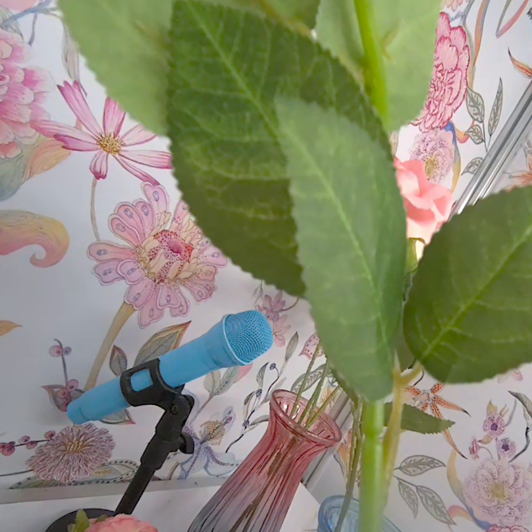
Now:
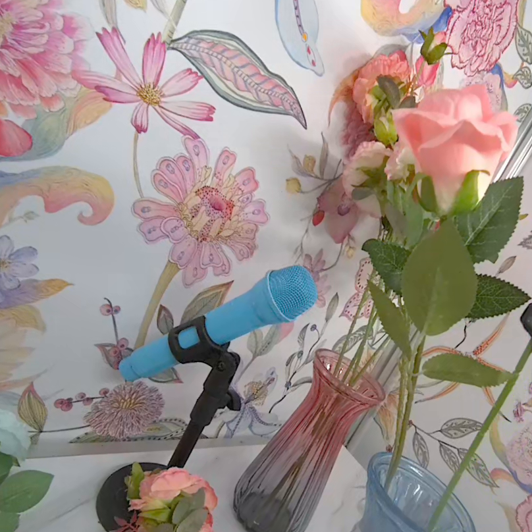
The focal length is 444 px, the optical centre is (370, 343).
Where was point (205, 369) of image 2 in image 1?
[157, 412]
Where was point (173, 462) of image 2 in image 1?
[121, 508]
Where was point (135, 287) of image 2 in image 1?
[87, 328]
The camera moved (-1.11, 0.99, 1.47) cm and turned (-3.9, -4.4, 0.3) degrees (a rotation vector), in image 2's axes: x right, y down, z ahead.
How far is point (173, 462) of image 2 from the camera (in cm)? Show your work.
In image 1: (121, 508)
Lens distortion: small, but non-square pixels can throw off triangulation
Estimated depth ≈ 46.1 cm
